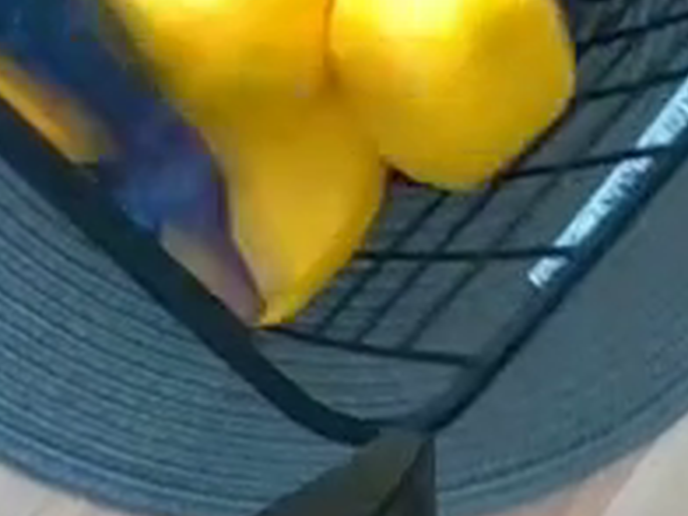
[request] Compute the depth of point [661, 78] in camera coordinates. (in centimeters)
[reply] about 34.1 cm
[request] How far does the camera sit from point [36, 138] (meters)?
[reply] about 0.208 m
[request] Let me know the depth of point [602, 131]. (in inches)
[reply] about 13.6 in
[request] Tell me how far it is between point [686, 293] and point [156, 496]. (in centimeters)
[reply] about 16.5 cm
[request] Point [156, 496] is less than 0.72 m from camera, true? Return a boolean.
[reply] true
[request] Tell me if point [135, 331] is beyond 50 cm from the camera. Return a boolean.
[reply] false
